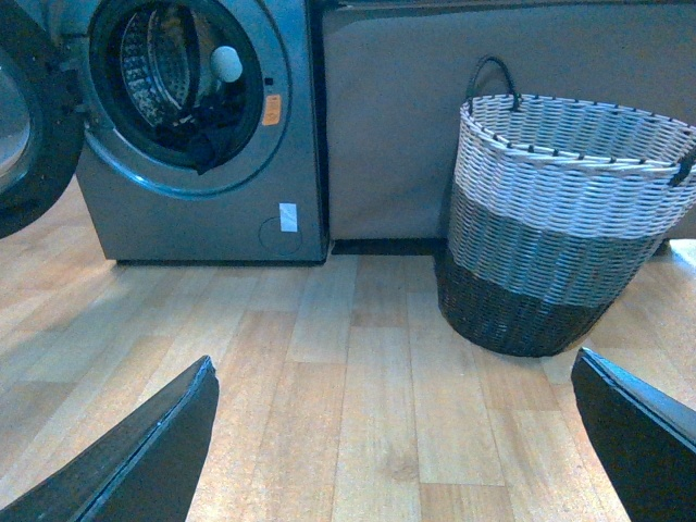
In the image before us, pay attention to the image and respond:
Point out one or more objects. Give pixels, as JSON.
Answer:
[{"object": "clothes", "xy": [202, 139]}]

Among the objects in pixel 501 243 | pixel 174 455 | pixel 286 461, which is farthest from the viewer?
pixel 501 243

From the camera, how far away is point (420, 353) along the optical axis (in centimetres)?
89.4

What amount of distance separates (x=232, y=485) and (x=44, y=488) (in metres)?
0.648

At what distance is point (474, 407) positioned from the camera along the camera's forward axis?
2.506 feet

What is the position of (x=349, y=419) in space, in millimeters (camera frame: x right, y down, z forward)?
(2, 265, 748)

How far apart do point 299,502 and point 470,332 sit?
47.8cm

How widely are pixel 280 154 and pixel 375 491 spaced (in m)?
0.703

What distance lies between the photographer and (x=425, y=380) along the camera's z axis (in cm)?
82.3

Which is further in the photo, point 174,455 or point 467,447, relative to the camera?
point 467,447

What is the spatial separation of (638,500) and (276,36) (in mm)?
951

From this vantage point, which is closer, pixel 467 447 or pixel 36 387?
pixel 467 447

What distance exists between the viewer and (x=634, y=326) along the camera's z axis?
917 millimetres

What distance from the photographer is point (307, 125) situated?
0.945 m

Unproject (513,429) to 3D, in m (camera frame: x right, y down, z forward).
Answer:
(0.280, 0.276, 0.730)

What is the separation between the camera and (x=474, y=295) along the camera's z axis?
0.856m

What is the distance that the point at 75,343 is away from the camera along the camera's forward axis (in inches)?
36.70

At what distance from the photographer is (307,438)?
71.1 cm
